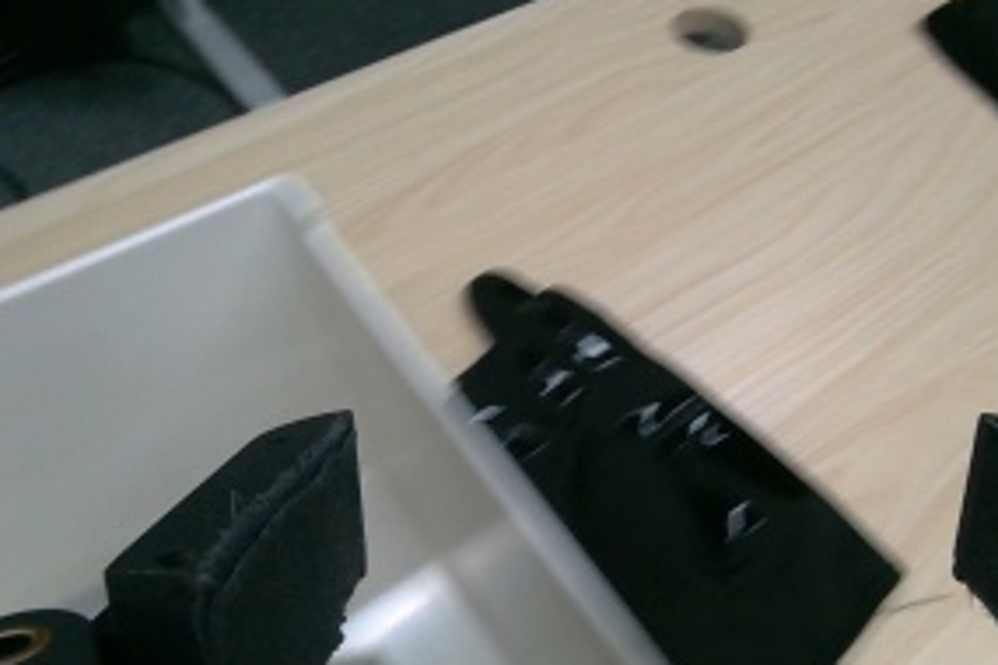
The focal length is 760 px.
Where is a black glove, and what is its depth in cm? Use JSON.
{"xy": [751, 582], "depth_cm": 27.8}
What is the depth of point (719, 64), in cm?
46.4
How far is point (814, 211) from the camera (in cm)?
40.5
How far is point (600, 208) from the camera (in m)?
0.393
